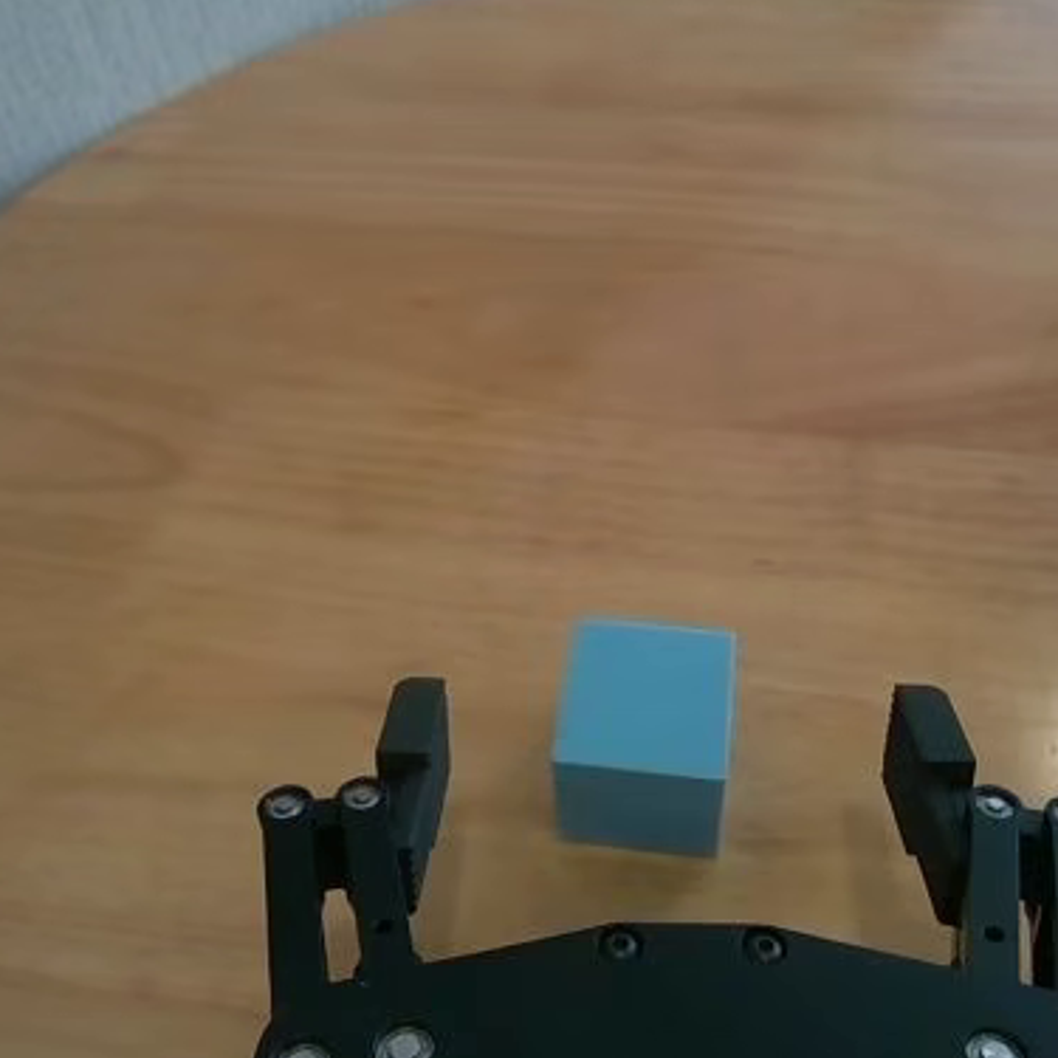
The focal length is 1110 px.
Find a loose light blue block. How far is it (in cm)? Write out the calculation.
Pixel: (647, 734)
Endpoints: (629, 846), (659, 625)
Size in the image = sqrt((659 - 629)^2 + (846 - 625)^2) = 223 px
Actual size: about 4.0 cm
Distance from the camera = focal length * actual size / size in the image = 1110 * 4.0 / 223 = 19.9 cm
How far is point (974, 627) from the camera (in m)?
0.239
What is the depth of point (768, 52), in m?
0.425
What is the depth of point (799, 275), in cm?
32.8
